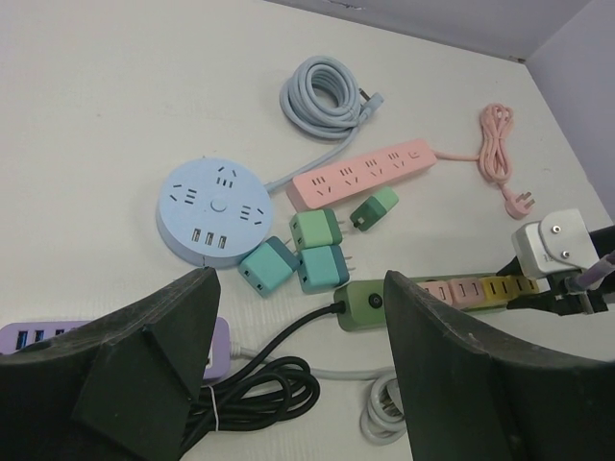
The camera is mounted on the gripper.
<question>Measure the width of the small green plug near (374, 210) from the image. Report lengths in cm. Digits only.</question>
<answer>2.7</answer>
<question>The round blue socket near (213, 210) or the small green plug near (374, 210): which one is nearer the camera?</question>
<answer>round blue socket</answer>
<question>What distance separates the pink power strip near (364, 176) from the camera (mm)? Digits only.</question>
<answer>453</answer>
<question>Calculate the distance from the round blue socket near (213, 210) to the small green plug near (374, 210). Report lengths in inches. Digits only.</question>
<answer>6.9</answer>
